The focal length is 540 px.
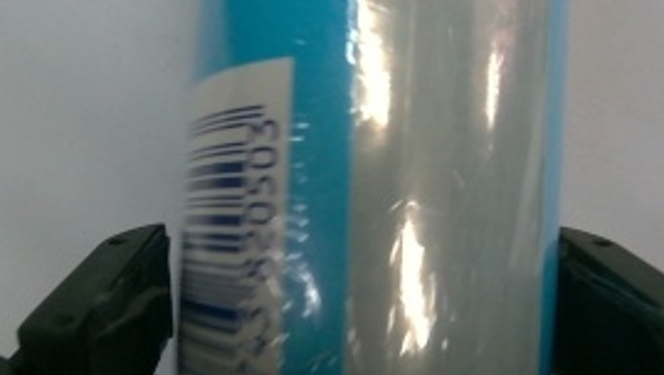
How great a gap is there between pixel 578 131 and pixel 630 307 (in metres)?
0.055

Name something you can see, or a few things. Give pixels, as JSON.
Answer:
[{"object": "barcode label", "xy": [233, 243]}]

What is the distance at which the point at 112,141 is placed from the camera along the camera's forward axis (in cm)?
12.3

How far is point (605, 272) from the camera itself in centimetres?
8.0

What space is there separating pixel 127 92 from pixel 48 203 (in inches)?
1.26

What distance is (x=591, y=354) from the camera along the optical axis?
0.080 meters

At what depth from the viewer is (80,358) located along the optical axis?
6.3 centimetres

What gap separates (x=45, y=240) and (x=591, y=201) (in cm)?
12.3

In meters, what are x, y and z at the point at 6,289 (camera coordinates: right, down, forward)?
(-0.077, 0.024, 0.121)

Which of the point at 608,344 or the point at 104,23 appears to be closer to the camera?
the point at 608,344

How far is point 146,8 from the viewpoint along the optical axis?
0.125 m

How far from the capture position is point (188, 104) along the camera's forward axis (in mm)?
123

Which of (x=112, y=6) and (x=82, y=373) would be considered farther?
(x=112, y=6)

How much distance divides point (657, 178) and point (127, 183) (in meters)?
0.116

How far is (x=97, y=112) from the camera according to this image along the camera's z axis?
0.124m

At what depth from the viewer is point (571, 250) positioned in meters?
0.087

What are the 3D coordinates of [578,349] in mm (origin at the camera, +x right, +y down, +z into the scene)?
(38, 25, 83)

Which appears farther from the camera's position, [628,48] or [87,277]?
[628,48]
